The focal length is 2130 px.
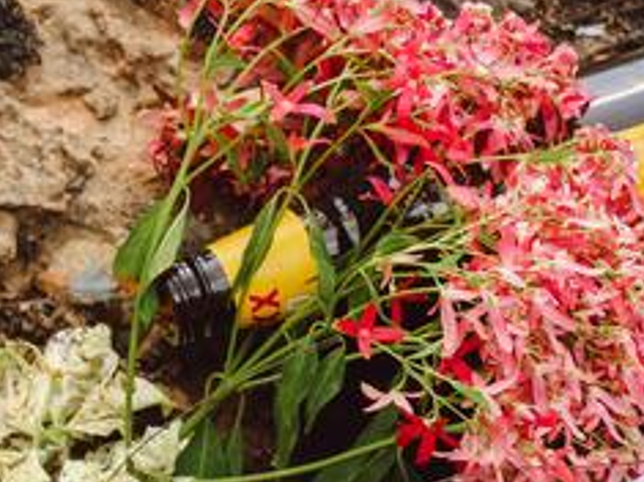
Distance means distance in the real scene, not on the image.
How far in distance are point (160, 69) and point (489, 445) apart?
0.90 meters

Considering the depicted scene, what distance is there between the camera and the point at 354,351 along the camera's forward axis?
2.71 metres

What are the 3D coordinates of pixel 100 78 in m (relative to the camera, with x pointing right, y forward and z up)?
(-0.32, 3.12, 0.24)

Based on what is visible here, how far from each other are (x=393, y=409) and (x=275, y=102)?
0.41 meters

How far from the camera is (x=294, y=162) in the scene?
9.11 feet

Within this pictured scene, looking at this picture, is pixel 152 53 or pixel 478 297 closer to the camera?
pixel 478 297

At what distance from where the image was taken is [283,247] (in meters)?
2.78

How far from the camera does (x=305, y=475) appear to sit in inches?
114

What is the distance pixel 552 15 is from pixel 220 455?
3.19 ft

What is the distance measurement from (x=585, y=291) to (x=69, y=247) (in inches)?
33.8

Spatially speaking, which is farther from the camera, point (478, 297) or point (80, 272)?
point (80, 272)

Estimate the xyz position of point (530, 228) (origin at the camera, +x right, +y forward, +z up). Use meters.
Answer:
(0.24, 2.48, 0.01)

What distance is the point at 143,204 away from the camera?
10.1 feet

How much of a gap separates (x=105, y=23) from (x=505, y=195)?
32.6 inches

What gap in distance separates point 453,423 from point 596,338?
0.29m

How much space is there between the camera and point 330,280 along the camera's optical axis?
2.58 m

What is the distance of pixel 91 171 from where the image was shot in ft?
10.0

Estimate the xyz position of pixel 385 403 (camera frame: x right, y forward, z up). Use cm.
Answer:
(7, 254, -19)

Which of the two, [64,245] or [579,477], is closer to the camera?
[579,477]

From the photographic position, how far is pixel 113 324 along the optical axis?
300 cm

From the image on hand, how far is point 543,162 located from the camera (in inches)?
102
